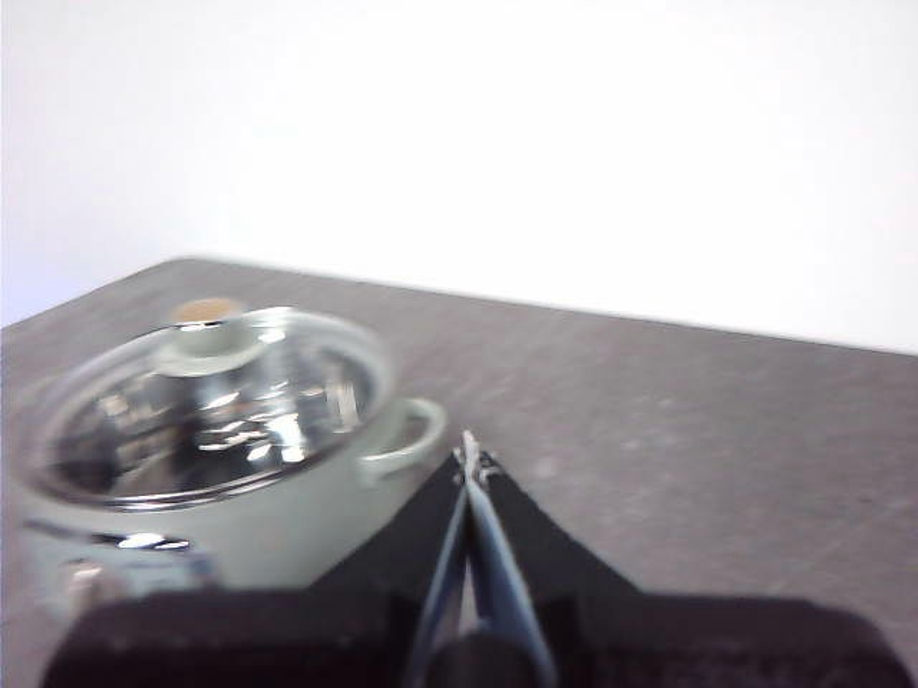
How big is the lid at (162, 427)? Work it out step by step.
Physical span ≈ 22.5 cm
Endpoints: (42, 488), (360, 329)
Span in the image = sqrt((360 - 42)^2 + (488 - 329)^2) = 356 px
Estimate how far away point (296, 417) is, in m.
0.516
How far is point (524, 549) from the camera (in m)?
0.089
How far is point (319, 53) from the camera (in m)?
0.843
